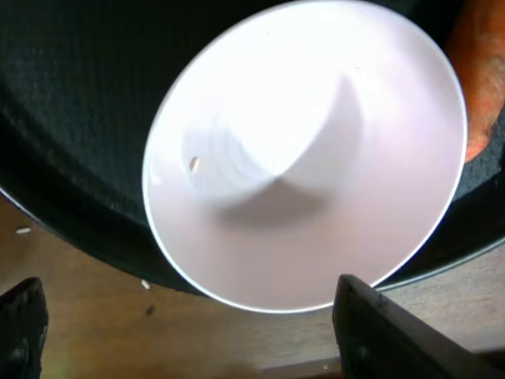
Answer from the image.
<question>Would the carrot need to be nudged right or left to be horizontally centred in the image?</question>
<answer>Left.</answer>
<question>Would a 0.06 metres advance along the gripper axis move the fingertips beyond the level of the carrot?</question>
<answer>No.</answer>
